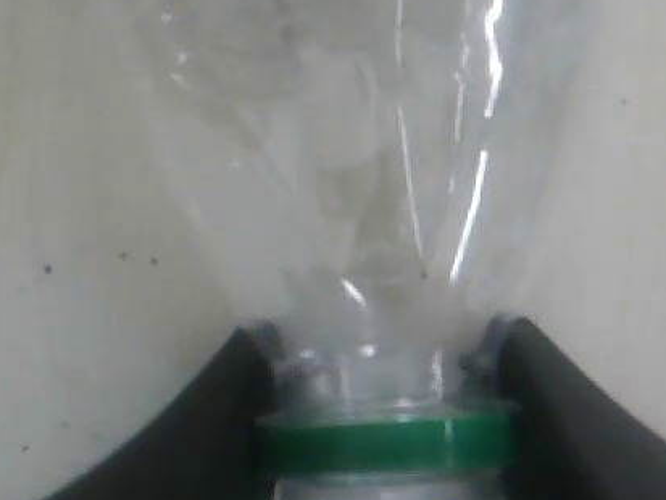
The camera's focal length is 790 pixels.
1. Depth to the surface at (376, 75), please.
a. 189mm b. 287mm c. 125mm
c. 125mm
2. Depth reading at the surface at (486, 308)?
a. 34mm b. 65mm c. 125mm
c. 125mm
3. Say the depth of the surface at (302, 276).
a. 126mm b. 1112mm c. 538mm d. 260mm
a. 126mm
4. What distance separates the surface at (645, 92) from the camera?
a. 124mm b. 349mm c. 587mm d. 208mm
a. 124mm
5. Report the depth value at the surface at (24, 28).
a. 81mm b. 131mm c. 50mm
b. 131mm
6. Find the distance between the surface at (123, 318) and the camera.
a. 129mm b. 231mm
a. 129mm
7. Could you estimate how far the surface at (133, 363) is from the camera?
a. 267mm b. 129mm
b. 129mm
